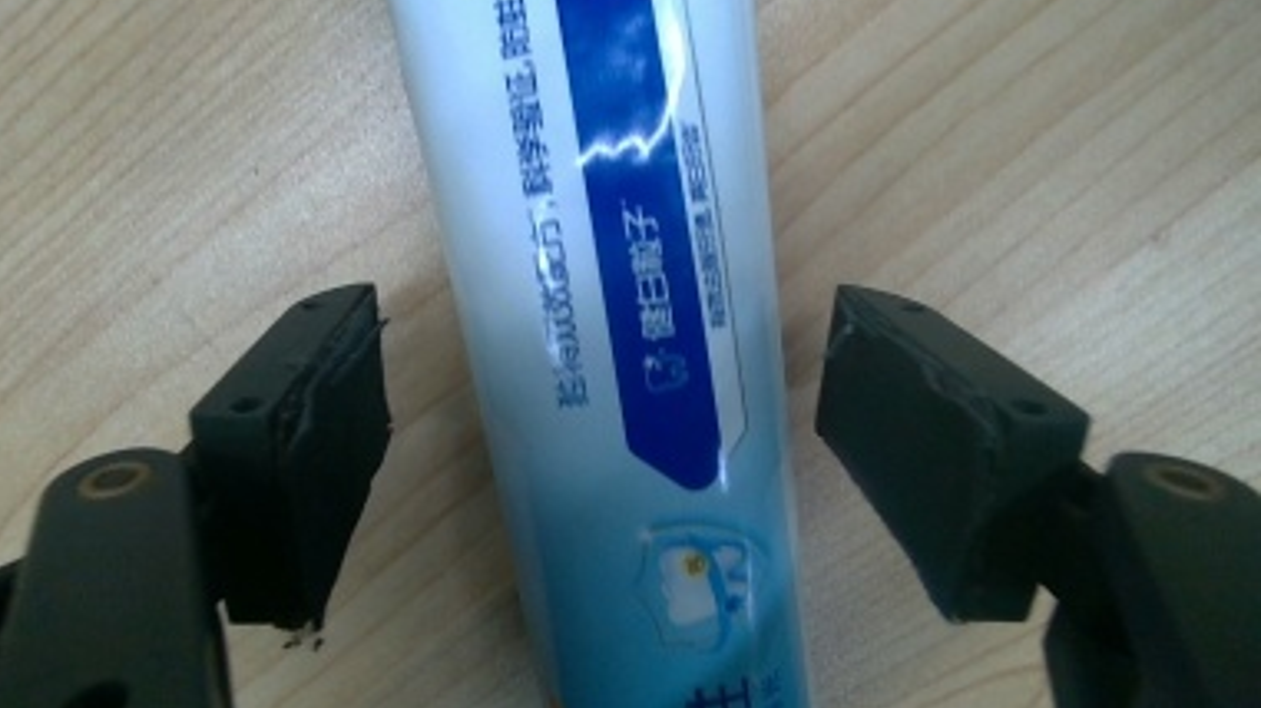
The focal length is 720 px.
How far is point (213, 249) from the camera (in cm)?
10.9
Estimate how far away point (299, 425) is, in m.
0.073
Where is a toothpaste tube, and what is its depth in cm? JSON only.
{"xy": [577, 47], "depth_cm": 7.7}
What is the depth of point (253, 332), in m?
0.112
